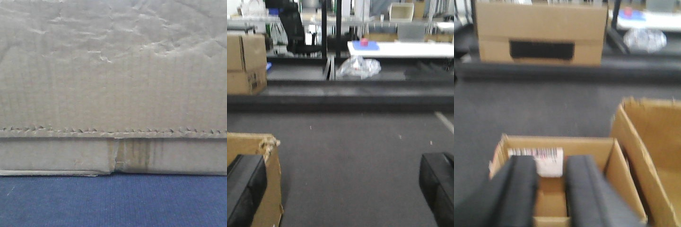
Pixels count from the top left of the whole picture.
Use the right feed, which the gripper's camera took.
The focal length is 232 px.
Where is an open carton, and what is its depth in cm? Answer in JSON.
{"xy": [667, 142], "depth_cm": 52.6}
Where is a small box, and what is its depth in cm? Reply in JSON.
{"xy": [614, 161], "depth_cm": 42.2}
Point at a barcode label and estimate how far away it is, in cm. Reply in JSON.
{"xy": [544, 158], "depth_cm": 41.4}
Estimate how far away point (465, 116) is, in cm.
71.8
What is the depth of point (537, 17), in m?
0.837
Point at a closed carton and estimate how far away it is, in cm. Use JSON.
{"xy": [541, 28], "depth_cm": 85.3}
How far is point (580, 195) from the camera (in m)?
0.077
